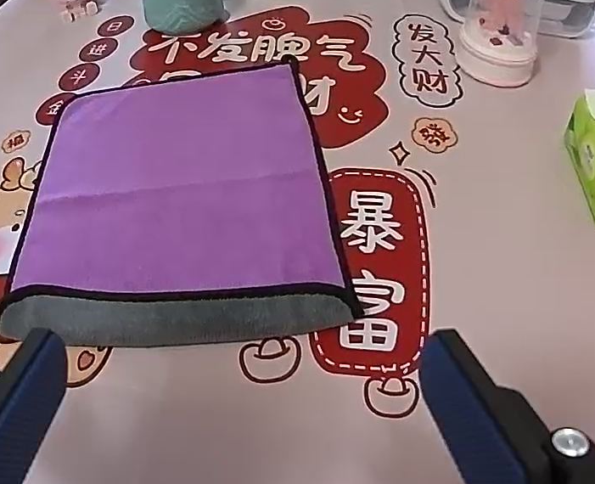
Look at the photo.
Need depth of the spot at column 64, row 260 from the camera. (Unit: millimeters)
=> Depth: 424 millimeters.
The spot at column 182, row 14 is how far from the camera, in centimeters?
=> The camera is 63.1 centimeters from the spot at column 182, row 14.
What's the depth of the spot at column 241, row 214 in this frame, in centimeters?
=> Around 45.9 centimeters.
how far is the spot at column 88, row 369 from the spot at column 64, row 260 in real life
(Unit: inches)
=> Close to 4.3 inches.
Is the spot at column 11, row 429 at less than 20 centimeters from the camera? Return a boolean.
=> true
